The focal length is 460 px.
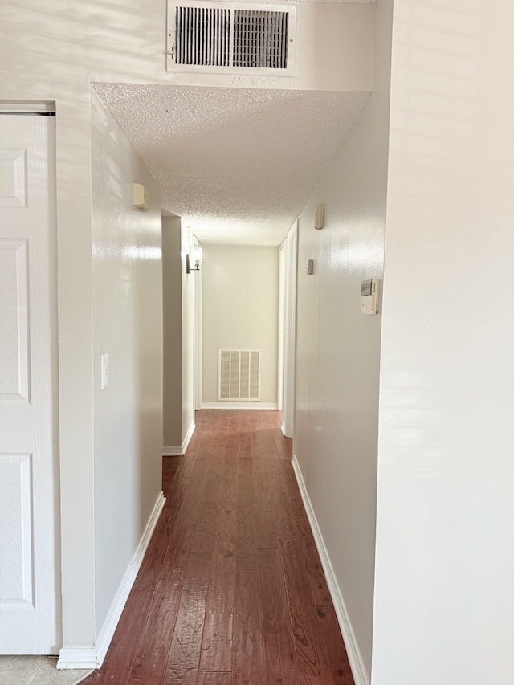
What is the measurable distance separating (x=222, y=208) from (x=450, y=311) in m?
2.44

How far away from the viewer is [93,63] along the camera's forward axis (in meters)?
1.58

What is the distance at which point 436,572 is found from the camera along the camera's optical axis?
4.86ft

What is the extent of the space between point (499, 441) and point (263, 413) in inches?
177

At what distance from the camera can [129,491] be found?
2.22 meters

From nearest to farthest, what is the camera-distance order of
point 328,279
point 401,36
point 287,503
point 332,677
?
1. point 401,36
2. point 332,677
3. point 328,279
4. point 287,503

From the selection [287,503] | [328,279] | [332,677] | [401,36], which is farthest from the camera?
[287,503]

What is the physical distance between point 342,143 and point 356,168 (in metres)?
0.31

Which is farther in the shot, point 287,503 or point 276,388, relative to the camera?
point 276,388

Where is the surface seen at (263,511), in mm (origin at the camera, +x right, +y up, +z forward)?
(40, -1121, 3049)

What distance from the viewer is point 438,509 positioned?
4.84 feet

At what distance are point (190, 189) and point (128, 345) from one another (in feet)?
4.18

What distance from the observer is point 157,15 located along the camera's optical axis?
1560mm

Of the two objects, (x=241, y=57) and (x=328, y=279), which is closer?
(x=241, y=57)

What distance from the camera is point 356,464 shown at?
1731 millimetres

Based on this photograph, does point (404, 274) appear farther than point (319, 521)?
No

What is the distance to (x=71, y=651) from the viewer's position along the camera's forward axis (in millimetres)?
1688

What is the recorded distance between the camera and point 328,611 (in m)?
2.04

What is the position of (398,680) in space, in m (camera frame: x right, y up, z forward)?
(0.46, -1.10, 1.49)

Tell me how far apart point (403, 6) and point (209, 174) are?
1.40 meters

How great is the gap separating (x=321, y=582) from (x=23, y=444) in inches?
60.5

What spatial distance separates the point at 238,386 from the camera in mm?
6082

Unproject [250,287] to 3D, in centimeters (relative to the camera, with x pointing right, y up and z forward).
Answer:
(-9, 73, 608)
